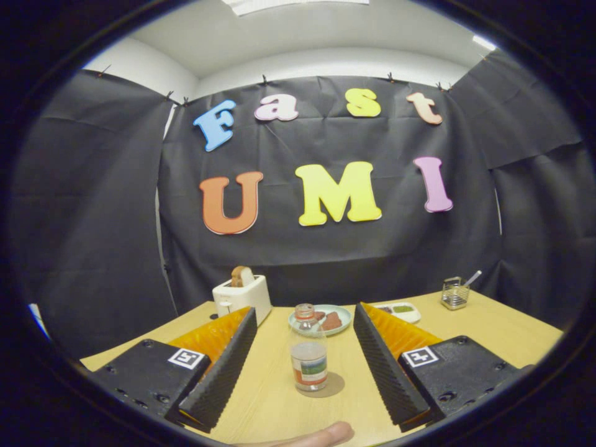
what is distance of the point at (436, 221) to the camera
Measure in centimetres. 73.3 cm
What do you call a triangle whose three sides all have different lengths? A triangle with three sides of different lengths is called a scalene triangle.
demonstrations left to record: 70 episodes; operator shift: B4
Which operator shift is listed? B4
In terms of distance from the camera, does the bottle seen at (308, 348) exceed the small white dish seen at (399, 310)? no
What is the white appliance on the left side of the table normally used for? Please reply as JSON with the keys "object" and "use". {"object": "toaster", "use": "toasting slices of bread"}
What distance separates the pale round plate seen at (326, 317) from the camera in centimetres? 57.3 cm
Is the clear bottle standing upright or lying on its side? Standing upright
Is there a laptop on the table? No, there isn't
